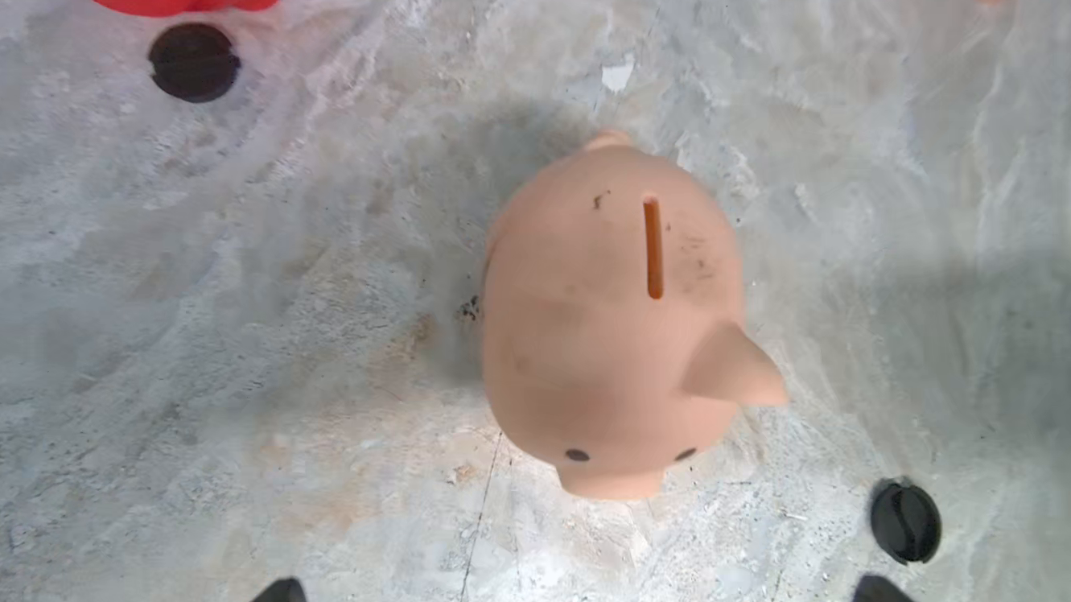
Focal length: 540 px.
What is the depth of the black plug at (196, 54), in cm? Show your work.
Actual size ≈ 3.6 cm
Edge pixels: (179, 99), (208, 24)
Apparent size = √((208 − 179)² + (99 − 24)²) = 80 px
Depth = focal length × actual size ÷ apparent size = 540 × 3.6 ÷ 80 = 24.3 cm
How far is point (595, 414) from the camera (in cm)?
16.5
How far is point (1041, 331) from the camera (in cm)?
31.8
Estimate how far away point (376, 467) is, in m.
0.23
